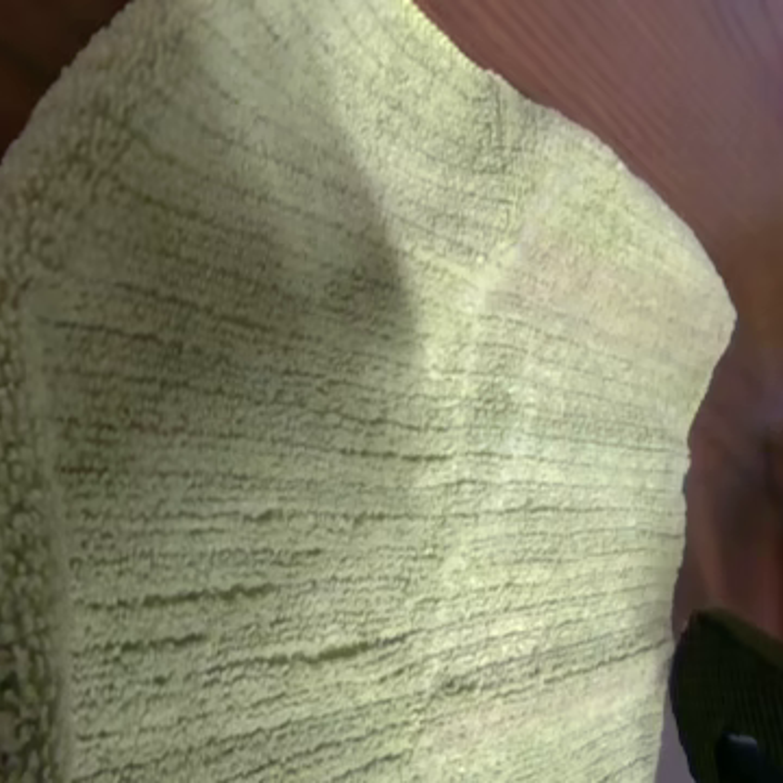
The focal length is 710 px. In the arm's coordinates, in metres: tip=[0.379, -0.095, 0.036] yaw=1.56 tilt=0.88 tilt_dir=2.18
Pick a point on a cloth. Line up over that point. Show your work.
Cloth: at (327, 333)
Where the gripper would land: (183, 586)
Error right in the picture ≈ 0.032 m
Error up in the picture ≈ 0.046 m
Picture right, in the arm's axes = (cos(yaw), sin(yaw)) = (cos(1.56), sin(1.56)) = (0.011, 1.000)
Picture up, in the arm's axes = (-sin(yaw), cos(yaw)) = (-1.000, 0.011)
Move = error right × picture right + error up × picture up = 0.032 × (0.011, 1.000) + 0.046 × (-1.000, 0.011) = (-0.046, 0.033) m
Goal = tip + move = (0.379, -0.095) + (-0.046, 0.033) = (0.333, -0.062) m
Length of the move = √((-0.046)² + 0.033²) = 0.057 m
Lined up already (within 0.02 m)? 0.057 ≥ 0.02, so no
